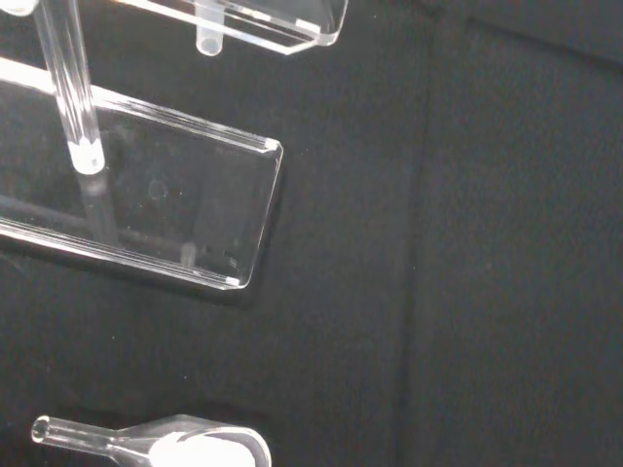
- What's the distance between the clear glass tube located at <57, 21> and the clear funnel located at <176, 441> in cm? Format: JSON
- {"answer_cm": 18.0}
